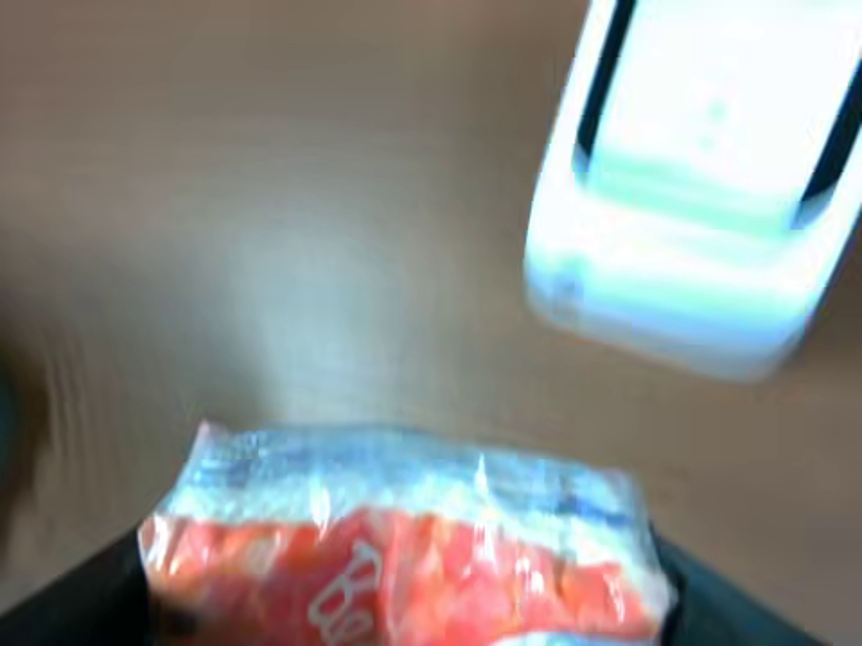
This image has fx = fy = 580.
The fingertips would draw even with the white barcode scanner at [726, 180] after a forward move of 9.9 centimeters.
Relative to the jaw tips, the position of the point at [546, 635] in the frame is lower.
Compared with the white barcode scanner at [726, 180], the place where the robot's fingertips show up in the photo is lower.
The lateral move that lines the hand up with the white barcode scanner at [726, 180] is 9.5 centimeters right.
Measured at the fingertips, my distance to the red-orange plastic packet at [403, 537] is 3.0 centimeters.
